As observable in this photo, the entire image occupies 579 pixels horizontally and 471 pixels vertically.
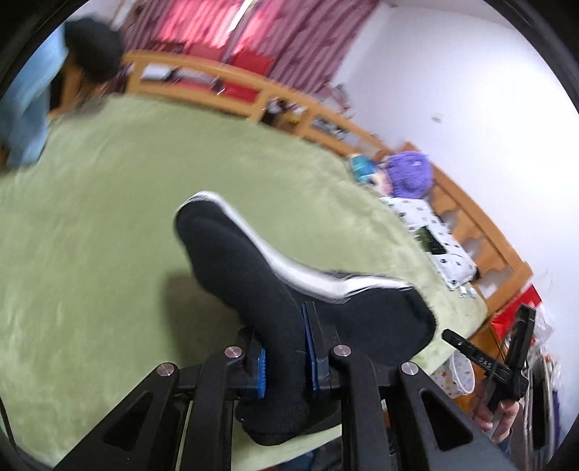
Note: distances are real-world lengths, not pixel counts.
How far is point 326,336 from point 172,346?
0.777ft

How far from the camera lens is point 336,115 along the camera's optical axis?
3.522 feet

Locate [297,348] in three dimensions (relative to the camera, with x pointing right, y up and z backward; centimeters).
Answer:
(0.5, -4.1, -8.8)

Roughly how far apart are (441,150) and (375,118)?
79.3 cm

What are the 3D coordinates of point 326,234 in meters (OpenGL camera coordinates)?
(0.113, 0.049, -0.606)

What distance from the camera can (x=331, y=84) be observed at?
204.3 centimetres

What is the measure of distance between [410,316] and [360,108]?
7.335ft

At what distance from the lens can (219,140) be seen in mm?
721

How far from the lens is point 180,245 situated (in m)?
0.36

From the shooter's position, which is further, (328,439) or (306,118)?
(306,118)

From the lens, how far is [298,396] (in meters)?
0.08

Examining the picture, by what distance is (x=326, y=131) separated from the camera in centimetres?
206.7

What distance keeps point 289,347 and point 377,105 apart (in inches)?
92.26

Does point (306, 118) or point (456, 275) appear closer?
point (456, 275)

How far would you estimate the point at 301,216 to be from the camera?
1.997 ft

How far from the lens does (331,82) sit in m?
2.05

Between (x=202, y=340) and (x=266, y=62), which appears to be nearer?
(x=202, y=340)
